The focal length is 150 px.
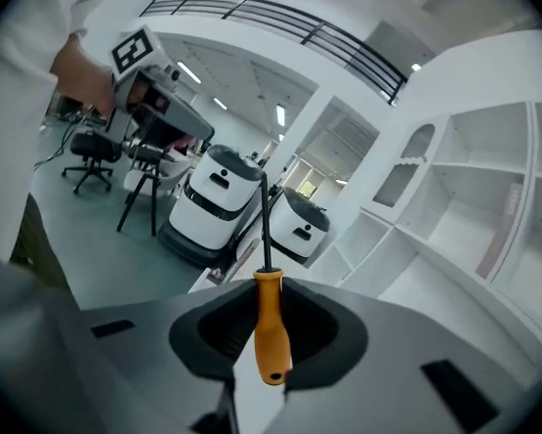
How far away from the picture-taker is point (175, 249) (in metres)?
1.203

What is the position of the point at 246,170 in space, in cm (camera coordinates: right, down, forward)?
(-18.7, -35.3, 107.9)

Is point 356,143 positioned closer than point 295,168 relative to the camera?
Yes

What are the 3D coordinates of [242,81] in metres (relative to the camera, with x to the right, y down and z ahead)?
(-0.671, -3.178, 2.647)

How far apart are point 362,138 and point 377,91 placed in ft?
2.961

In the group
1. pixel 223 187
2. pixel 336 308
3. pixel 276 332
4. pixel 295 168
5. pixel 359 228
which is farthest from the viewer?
pixel 295 168

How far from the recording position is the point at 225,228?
1253 millimetres

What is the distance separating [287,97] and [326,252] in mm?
3112

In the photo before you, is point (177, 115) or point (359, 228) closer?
point (177, 115)

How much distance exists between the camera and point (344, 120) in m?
2.042

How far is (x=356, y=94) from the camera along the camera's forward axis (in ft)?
4.323

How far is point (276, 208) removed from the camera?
1.260 meters

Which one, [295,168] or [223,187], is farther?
[295,168]

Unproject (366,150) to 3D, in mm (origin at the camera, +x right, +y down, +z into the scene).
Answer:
(1936, -1326, 2486)

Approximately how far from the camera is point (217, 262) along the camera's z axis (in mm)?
1418

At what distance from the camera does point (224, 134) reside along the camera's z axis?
497.1cm

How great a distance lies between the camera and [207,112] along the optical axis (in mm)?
4622

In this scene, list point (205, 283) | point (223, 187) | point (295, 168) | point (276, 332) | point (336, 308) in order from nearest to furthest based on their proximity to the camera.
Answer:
point (336, 308)
point (276, 332)
point (205, 283)
point (223, 187)
point (295, 168)

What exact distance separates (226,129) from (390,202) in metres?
5.864

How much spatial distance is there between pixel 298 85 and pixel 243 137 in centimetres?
353.8

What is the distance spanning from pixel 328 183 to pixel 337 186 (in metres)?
0.400

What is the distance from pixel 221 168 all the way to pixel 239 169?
13.8cm

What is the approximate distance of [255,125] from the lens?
4.784 m
